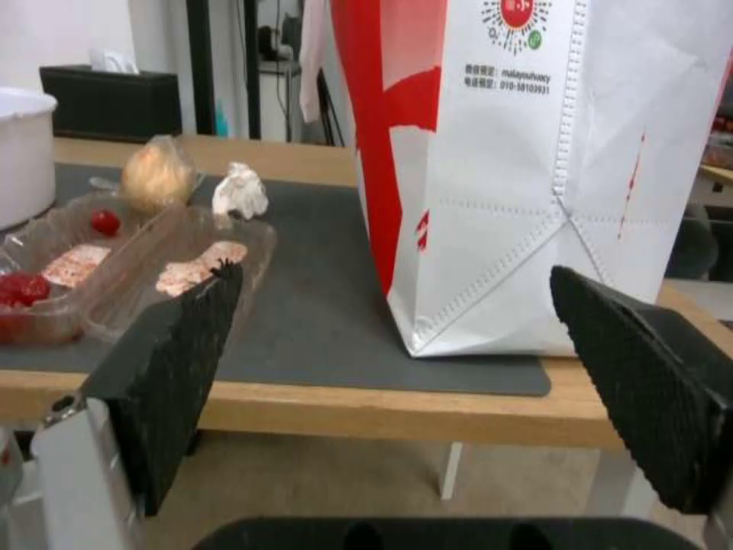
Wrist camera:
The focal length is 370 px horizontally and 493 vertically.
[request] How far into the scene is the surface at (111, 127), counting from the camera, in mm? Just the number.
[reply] 750
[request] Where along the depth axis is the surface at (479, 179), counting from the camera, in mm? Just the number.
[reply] 265
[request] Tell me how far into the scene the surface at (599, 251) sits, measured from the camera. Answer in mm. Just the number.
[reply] 284
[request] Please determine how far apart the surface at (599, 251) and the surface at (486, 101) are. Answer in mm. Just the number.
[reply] 129
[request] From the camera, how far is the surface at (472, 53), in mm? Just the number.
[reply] 239
